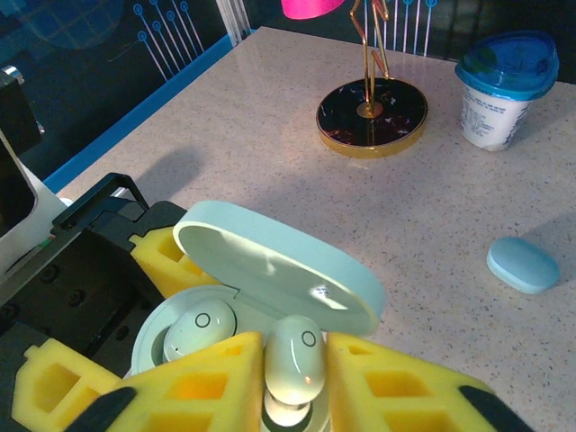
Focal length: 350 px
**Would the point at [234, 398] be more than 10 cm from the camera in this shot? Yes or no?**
no

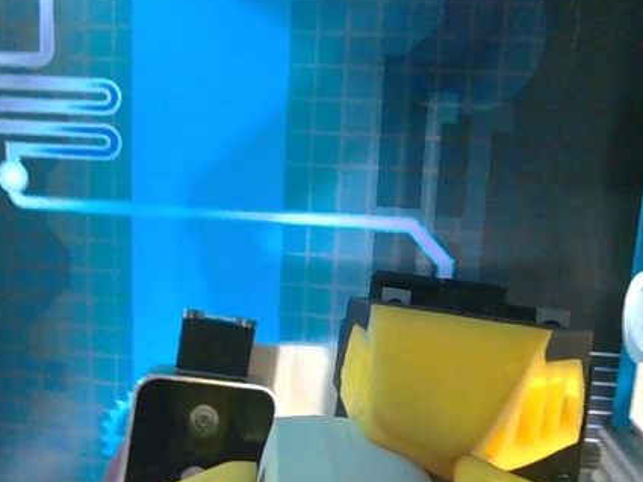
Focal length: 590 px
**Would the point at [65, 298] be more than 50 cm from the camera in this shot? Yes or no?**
yes

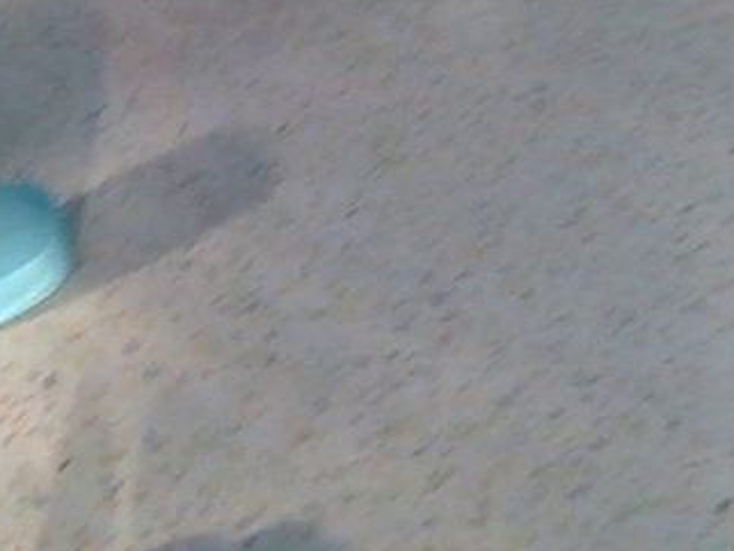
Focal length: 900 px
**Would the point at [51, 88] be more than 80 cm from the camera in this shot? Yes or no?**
no

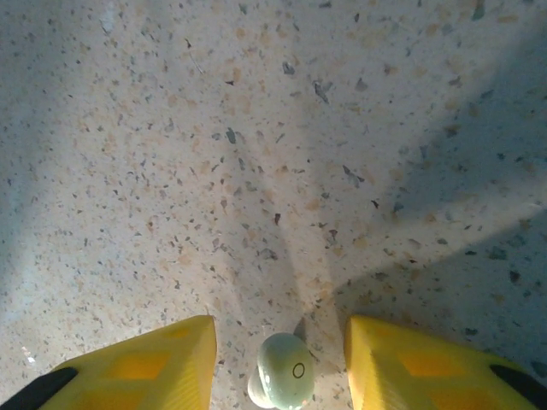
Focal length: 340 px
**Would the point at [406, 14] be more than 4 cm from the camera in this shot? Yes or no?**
yes

